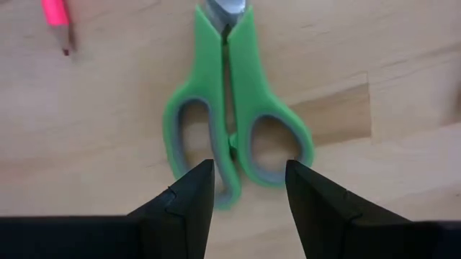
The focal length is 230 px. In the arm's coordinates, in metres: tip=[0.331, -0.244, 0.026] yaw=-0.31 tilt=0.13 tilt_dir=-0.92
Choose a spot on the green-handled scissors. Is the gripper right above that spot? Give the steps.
Green-handled scissors: pixel (246, 79)
Going straight down, the gripper lands at: (248, 156)
Error right in the image ≈ -0.002 m
Error up in the image ≈ 0.040 m
Image right, in the arm's axes = (cos(yaw), sin(yaw)) = (cos(-0.31), sin(-0.31)) = (0.952, -0.305)
Image up, in the arm's axes = (-sin(yaw), cos(yaw)) = (0.305, 0.952)
Move = error right · image right + error up · image up = -0.002 · (0.952, -0.305) + 0.040 · (0.305, 0.952) = (0.010, 0.039) m
Target = tip + move = (0.331, -0.244) + (0.010, 0.039) = (0.341, -0.205) m
Distance to move = √(0.010² + 0.039²) = 0.040 m
Lined up (within 0.02 m)? 0.040 ≥ 0.02, so no
